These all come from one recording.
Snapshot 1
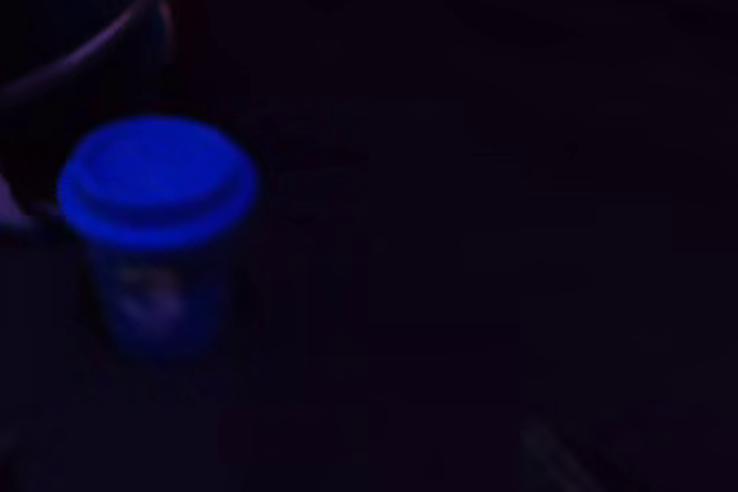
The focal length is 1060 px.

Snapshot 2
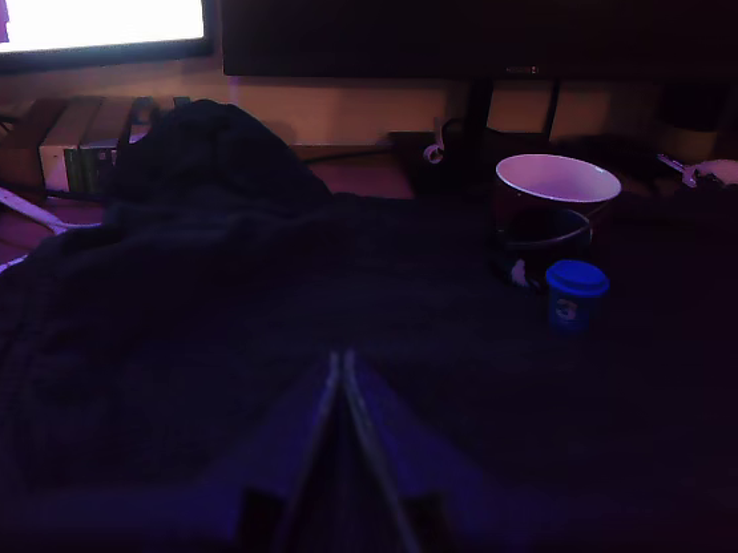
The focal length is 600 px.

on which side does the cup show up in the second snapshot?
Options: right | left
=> right
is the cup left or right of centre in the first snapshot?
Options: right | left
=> left
